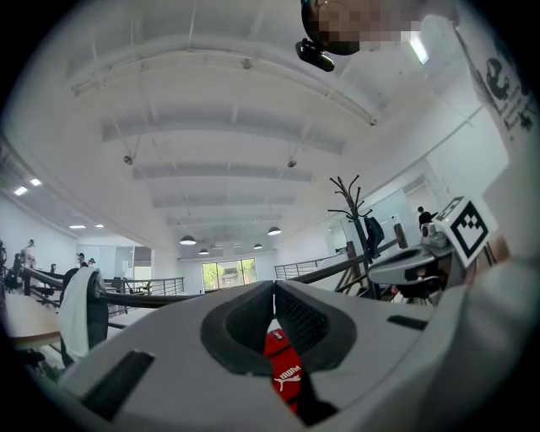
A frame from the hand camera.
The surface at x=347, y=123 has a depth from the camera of 7.6 ft.
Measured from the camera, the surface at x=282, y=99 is 6.0 ft away.
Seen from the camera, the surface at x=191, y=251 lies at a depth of 20.9 ft.
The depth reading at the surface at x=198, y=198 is 14.1 ft.
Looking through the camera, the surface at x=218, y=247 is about 21.5 ft away.
